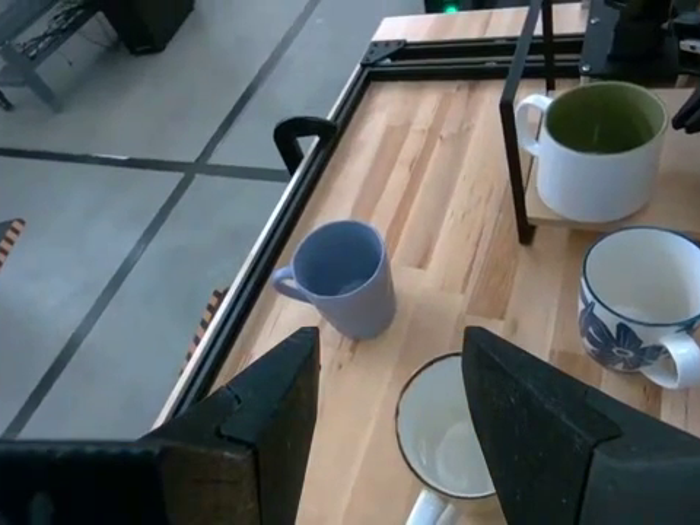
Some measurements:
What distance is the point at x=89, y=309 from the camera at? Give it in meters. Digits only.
1.92
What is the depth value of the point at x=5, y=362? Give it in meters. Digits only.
1.88
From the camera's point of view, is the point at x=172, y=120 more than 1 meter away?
yes
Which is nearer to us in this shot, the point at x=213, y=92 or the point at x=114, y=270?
point at x=114, y=270
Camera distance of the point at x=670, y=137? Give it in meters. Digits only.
0.47
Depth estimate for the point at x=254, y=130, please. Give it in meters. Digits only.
2.33
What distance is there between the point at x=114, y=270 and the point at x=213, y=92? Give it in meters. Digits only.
1.21
